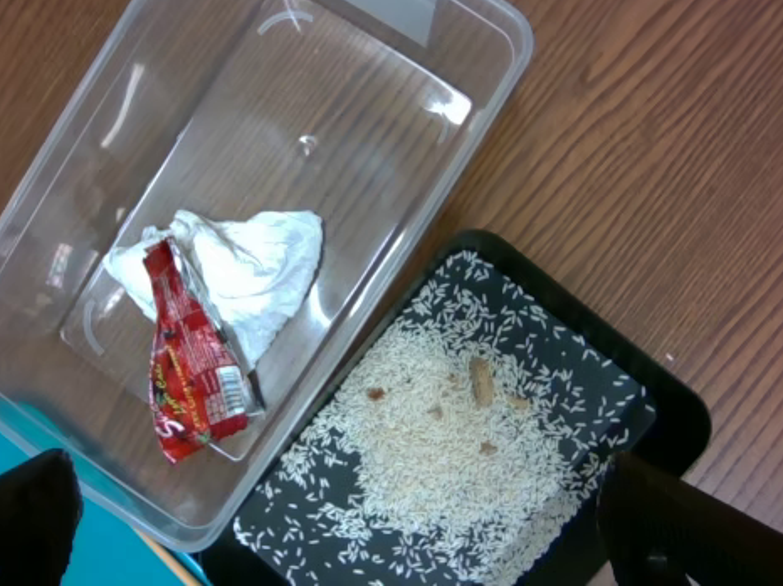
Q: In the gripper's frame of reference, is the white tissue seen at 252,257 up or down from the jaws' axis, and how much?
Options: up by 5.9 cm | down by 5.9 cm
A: down by 5.9 cm
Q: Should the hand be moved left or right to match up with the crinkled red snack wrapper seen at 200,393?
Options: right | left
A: left
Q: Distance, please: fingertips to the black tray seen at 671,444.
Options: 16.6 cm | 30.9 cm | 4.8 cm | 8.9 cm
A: 30.9 cm
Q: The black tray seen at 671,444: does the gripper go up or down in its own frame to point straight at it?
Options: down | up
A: down
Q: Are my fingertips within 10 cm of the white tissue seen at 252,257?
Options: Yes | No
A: No
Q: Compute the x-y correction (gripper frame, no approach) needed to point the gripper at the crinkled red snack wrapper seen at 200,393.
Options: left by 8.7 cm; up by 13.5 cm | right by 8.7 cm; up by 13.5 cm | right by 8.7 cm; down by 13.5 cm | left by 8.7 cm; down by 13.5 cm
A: left by 8.7 cm; down by 13.5 cm
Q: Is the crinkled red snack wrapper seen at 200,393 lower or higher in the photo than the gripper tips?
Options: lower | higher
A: higher
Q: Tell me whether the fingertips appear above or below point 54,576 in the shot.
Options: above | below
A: above
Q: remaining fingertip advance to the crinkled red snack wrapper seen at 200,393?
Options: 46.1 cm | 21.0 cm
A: 21.0 cm
